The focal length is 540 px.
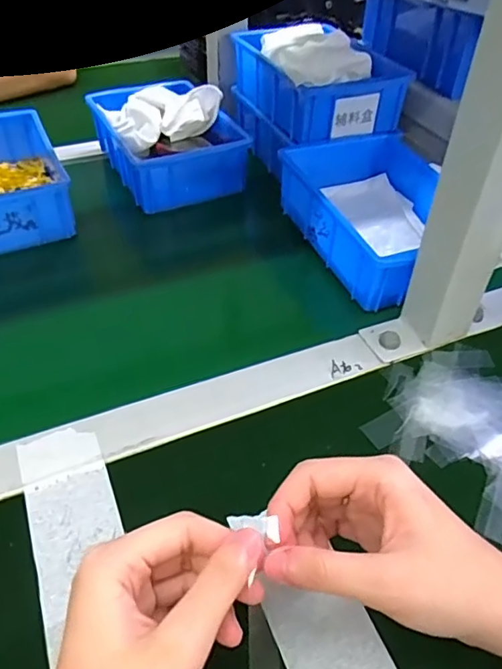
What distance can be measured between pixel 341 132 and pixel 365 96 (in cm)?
4.3

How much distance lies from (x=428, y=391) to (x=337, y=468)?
17.9 centimetres

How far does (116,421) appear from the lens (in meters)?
0.381

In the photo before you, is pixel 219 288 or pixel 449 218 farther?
pixel 219 288

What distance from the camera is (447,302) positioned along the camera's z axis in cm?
40.9

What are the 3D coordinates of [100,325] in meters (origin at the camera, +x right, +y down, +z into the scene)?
(-0.250, -0.015, 0.894)

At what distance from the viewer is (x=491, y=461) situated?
360 millimetres

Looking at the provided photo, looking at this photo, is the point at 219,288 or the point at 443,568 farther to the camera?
the point at 219,288

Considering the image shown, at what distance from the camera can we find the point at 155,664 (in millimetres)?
197

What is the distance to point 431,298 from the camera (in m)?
0.417

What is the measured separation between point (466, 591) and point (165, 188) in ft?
1.564

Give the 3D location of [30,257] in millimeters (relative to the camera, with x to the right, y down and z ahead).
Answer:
(-238, -83, 580)

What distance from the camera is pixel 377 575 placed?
0.725 ft

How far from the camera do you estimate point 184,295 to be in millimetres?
898

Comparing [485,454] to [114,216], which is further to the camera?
[114,216]

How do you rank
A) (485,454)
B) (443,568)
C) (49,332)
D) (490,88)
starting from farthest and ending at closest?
(49,332)
(485,454)
(490,88)
(443,568)

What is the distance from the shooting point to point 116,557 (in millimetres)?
223

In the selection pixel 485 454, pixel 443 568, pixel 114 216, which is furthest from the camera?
pixel 114 216

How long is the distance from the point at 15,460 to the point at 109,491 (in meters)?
0.070

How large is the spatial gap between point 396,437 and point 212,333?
22.93 inches

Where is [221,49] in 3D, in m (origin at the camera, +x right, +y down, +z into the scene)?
(-0.038, -0.361, 0.680)

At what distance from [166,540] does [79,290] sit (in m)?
0.453

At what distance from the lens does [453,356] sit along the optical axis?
430 mm
